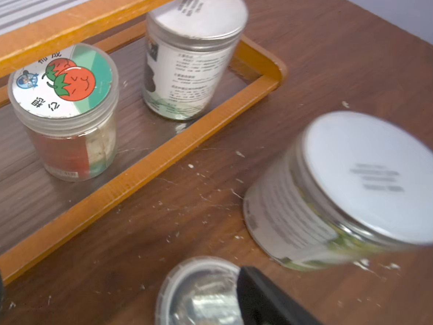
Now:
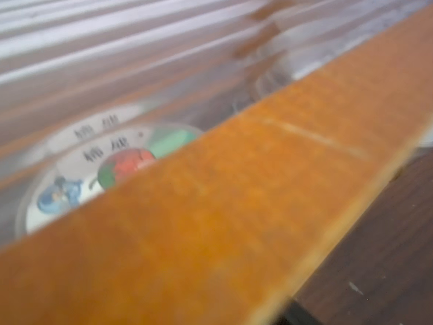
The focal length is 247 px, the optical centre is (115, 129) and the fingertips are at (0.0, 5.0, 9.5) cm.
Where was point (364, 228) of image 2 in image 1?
[258, 120]
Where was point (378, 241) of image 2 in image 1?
[266, 127]
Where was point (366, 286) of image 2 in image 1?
[247, 152]
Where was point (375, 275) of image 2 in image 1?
[257, 146]
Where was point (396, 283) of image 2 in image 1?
[270, 150]
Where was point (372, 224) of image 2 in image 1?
[265, 118]
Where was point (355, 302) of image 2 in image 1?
[238, 160]
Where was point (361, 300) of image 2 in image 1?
[242, 160]
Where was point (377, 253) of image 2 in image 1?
[262, 135]
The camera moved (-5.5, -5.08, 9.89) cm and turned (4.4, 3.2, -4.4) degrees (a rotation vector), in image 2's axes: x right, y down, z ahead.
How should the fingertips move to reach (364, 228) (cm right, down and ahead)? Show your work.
In image 1: (258, 120)
Lens distortion: small
Corrected for the turn = (258, 120) rotated by (-4.4, -3.2, 4.4) degrees = (240, 149)
Shift in x = 240 - 364 = -124 px
Pixels from centre = 240 - 115 = 125 px
Depth = (focal length * move right - pixels from centre * move ahead) / shift = (247 * (-5.5) - 125 * 9.89) / (-124) = (-1358.5 - 1236.25) / (-124) = -2594.75 / (-124) = 20.9 cm
Right of the camera ~ 21.1 cm
Down from the camera ~ 7.7 cm
Offset = (right, down, depth) - fingertips = (21.1, 7.7, 20.9) - (0.0, 5.0, 9.5) = (21.1, 2.7, 11.4) cm
Would the fingertips close on that exact spot? no
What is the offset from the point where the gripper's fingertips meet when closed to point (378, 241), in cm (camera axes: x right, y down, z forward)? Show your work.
In image 1: (266, 127)
Lens distortion: small
Corrected for the turn = (266, 127) rotated by (-4.4, -3.2, 4.4) degrees = (247, 157)
Shift in x = 247 - 378 = -131 px
Pixels from centre = 247 - 115 = 132 px
Depth = (focal length * move right - pixels from centre * move ahead) / shift = (247 * (-5.5) - 132 * 9.89) / (-131) = (-1358.5 - 1305.48) / (-131) = -2663.98 / (-131) = 20.3 cm
Right of the camera ~ 21.8 cm
Down from the camera ~ 8.5 cm
Offset = (right, down, depth) - fingertips = (21.8, 8.5, 20.3) - (0.0, 5.0, 9.5) = (21.8, 3.5, 10.8) cm
Would the fingertips close on that exact spot? no
